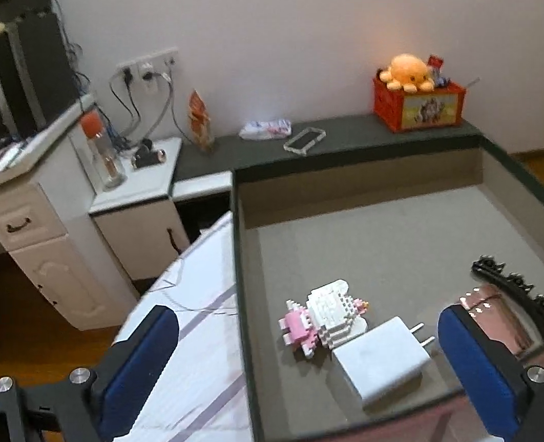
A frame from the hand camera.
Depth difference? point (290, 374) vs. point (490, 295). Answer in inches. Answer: 1.3 inches
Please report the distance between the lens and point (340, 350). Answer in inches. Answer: 7.0 inches
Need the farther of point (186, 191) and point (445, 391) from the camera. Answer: point (186, 191)
